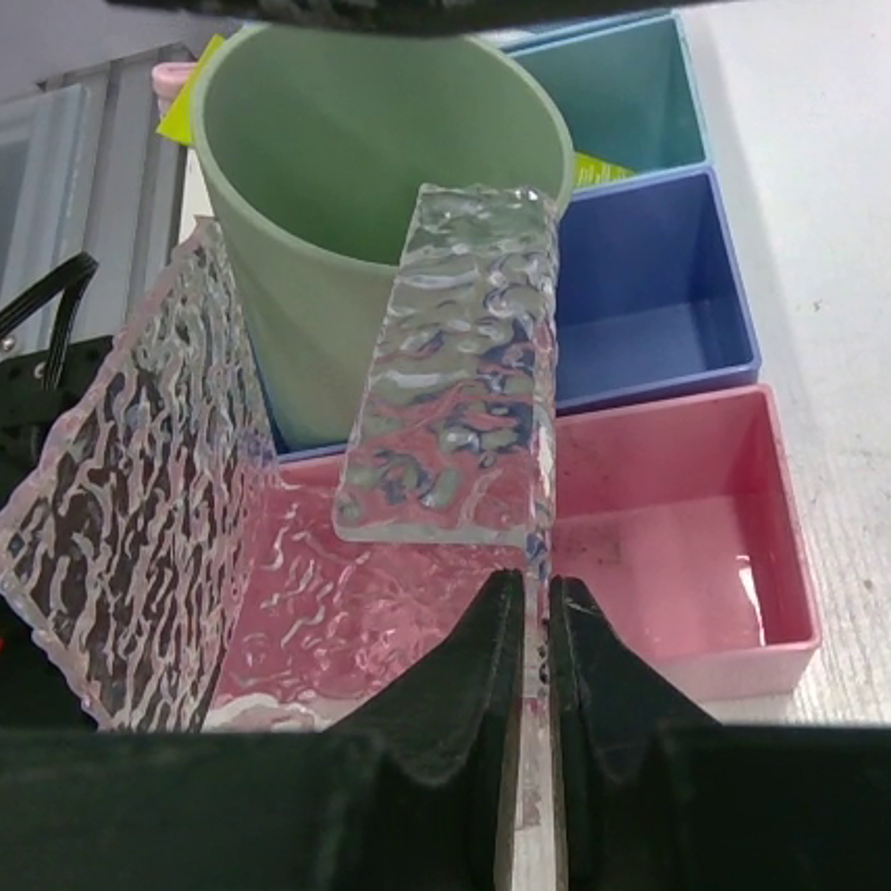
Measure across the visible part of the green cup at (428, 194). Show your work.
Actual size ≈ 8.3 cm
Endpoints: (230, 253), (573, 152)
Size in the image = sqrt((573 - 230)^2 + (253 - 152)^2) = 358 px
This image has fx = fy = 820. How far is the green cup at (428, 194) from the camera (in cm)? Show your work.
Distance from the camera = focal length * actual size / size in the image = 820 * 8.3 / 358 = 19.0 cm
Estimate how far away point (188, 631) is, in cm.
17.4
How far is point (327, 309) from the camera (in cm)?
18.4
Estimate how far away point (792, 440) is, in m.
0.294
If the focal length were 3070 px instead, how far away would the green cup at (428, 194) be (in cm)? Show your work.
Distance from the camera = focal length * actual size / size in the image = 3070 * 8.3 / 358 = 71.2 cm
